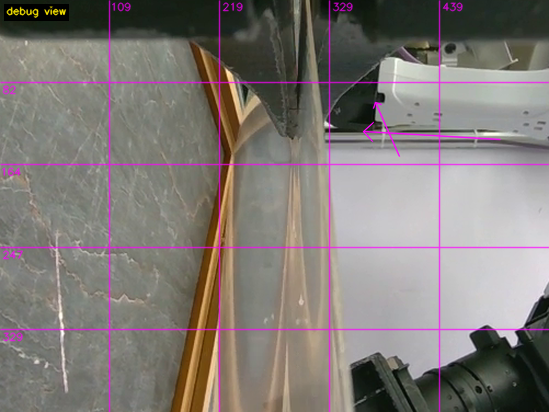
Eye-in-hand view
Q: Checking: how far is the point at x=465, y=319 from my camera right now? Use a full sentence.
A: Looking through the camera, the point at x=465, y=319 is about 0.655 metres away.
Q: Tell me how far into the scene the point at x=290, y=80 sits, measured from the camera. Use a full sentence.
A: Seen from the camera, the point at x=290, y=80 lies at a depth of 0.095 metres.
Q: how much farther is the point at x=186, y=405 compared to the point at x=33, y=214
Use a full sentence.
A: Depth-wise, the point at x=186, y=405 exceeds the point at x=33, y=214 by 0.148 metres.
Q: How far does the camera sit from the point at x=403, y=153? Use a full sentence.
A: The depth of the point at x=403, y=153 is 0.878 metres.
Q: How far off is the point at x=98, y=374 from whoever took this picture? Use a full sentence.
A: The point at x=98, y=374 is at a depth of 0.235 metres.
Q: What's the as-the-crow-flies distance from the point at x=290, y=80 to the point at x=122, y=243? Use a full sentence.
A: The segment joining the point at x=290, y=80 and the point at x=122, y=243 has a length of 0.187 metres.
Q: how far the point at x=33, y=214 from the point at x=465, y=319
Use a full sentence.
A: The vector from the point at x=33, y=214 to the point at x=465, y=319 has a length of 0.611 metres.
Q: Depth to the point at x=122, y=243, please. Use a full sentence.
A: The photo places the point at x=122, y=243 at a depth of 0.256 metres.
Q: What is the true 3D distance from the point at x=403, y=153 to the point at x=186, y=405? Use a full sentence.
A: The distance of the point at x=403, y=153 from the point at x=186, y=405 is about 0.667 metres.
